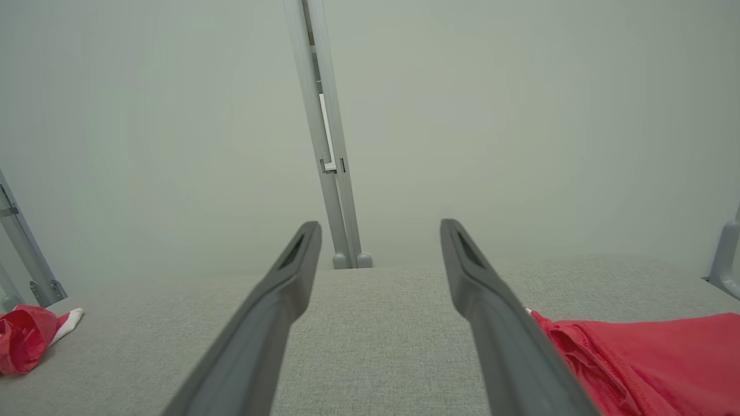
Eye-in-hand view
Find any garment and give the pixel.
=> (660, 357)
